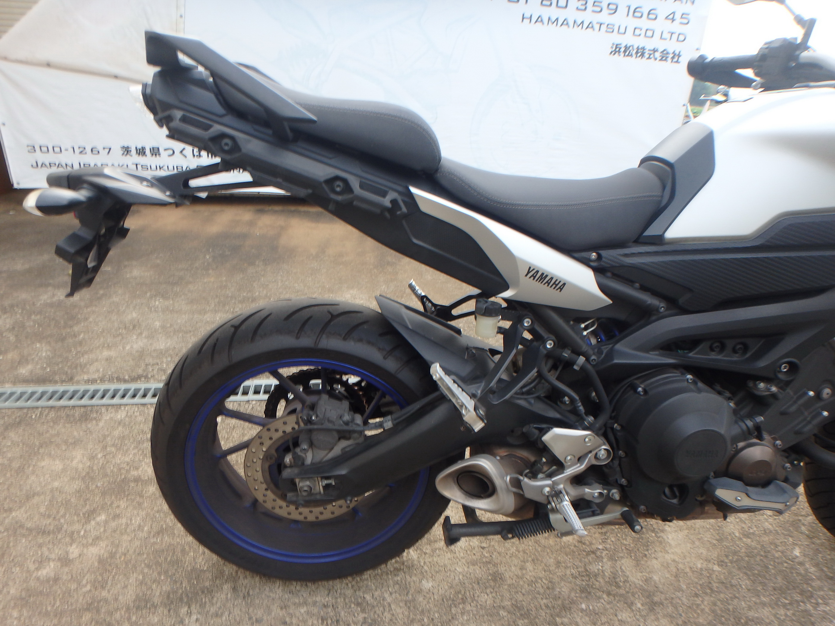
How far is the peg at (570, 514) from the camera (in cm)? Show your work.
Edge pixels: (555, 488), (580, 536)
Actual span ≈ 9.4 cm
Span in pixels = √((580 - 555)² + (536 - 488)²) = 54 px
Focal length ≈ 510 px
Depth = focal length · actual span / span in pixels = 510 · 9.4 / 54 = 88.8 cm
